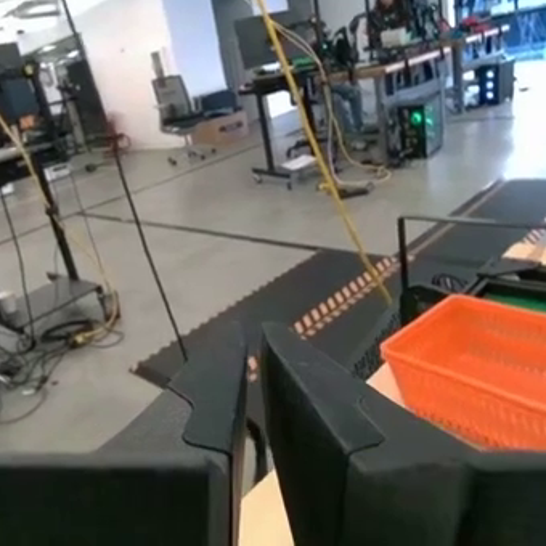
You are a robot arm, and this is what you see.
By how much should the gripper move forward to bring its tips level with the basket near (x=517, y=376)?
=> 280 millimeters
Is the basket near (x=517, y=376) positioned to the left or right of the gripper in this frame?
=> right
In the wrist cam, what up/down offset separates the end effector's pointing axis from the basket near (x=517, y=376)?
=> 184 millimeters down
